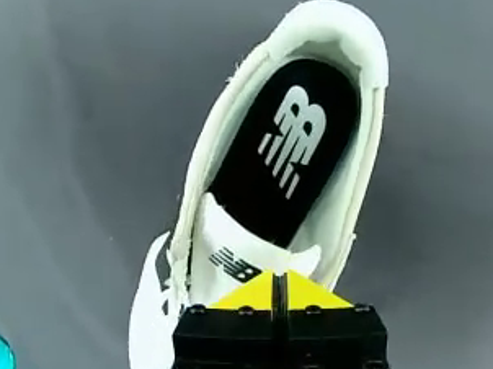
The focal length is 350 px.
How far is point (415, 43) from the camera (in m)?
0.242
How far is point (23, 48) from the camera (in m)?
0.245
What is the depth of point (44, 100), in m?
0.240
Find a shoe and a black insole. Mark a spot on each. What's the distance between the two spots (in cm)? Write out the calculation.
Shoe: pixel (281, 164), depth ≈ 19.6 cm
Black insole: pixel (296, 131), depth ≈ 19.6 cm
Gap across the image ≈ 2.0 cm
Depth gap = 19.6 - 19.6 = 0.0 cm
Distance = √(gap across the image² + depth gap²) = √(2.0² + 0.0²) = 2.0 cm
